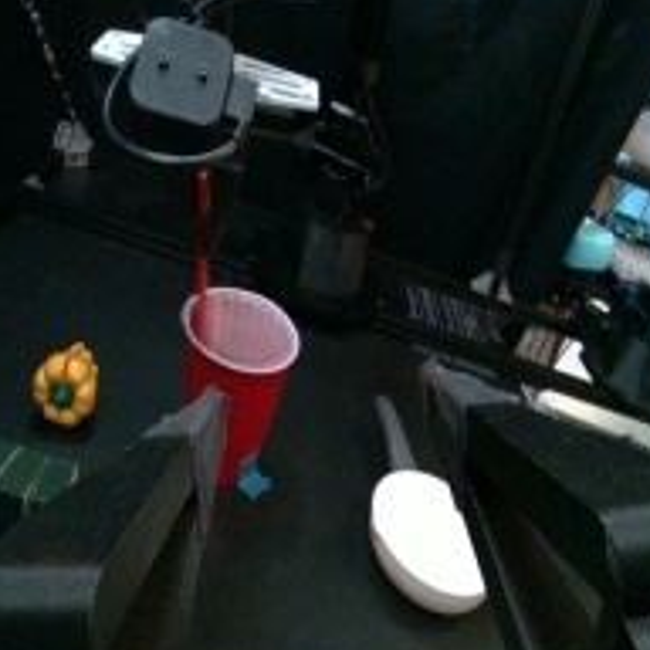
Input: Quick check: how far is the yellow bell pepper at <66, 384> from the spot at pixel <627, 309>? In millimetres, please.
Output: 696 millimetres.
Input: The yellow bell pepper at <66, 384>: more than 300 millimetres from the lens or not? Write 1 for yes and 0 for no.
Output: 1
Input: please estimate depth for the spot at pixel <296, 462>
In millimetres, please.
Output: 529 millimetres.
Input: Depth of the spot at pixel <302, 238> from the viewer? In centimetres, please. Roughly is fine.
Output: 72 centimetres.
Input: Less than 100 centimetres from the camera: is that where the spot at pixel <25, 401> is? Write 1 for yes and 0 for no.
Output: 1
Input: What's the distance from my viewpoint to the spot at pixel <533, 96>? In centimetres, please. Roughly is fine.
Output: 91 centimetres.
